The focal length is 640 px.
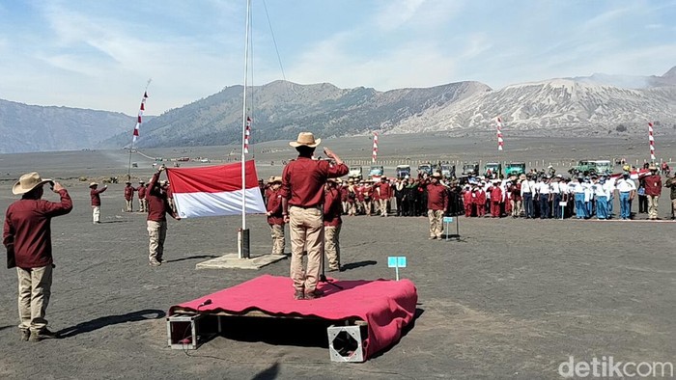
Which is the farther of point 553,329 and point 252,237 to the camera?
point 252,237

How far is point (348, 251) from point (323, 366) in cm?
1005

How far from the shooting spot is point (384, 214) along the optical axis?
29625 millimetres

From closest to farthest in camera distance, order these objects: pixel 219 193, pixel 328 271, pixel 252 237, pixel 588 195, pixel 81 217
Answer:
pixel 328 271 → pixel 219 193 → pixel 252 237 → pixel 588 195 → pixel 81 217

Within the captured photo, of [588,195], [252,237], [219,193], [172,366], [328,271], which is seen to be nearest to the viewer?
[172,366]

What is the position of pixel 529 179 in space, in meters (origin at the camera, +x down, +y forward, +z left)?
(-0.42, 26.69, -7.96)

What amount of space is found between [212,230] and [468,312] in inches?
619

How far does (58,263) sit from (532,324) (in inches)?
466

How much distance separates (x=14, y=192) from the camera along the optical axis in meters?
8.95

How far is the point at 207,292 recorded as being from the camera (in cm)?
1184

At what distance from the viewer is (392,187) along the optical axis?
31.0m

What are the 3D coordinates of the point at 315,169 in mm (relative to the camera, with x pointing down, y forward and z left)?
(-292, 9039, 319)

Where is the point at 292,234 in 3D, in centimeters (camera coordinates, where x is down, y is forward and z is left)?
(64, 910, 65)

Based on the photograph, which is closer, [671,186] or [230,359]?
[230,359]

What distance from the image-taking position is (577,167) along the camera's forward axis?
6281cm

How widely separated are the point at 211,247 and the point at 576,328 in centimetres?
1223

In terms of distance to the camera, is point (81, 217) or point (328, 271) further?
point (81, 217)

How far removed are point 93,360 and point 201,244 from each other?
11.7 m

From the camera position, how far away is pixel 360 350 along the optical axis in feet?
24.7

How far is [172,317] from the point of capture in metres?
8.34

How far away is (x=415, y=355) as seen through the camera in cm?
780

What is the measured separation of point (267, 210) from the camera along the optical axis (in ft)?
54.3

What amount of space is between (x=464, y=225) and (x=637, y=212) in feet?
29.8
